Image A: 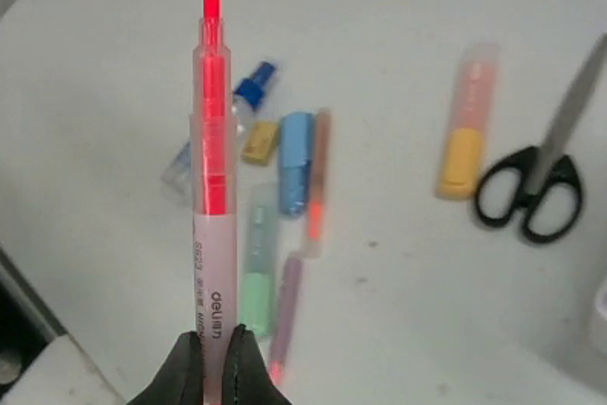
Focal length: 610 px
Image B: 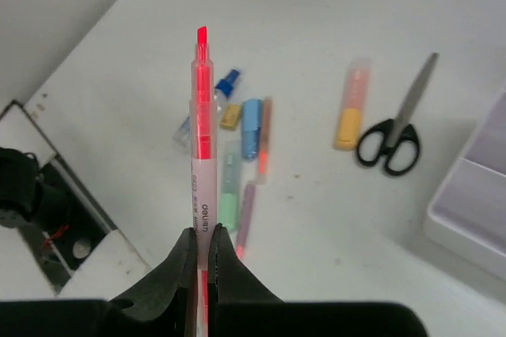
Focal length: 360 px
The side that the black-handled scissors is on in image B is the right.
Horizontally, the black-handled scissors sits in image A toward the right.
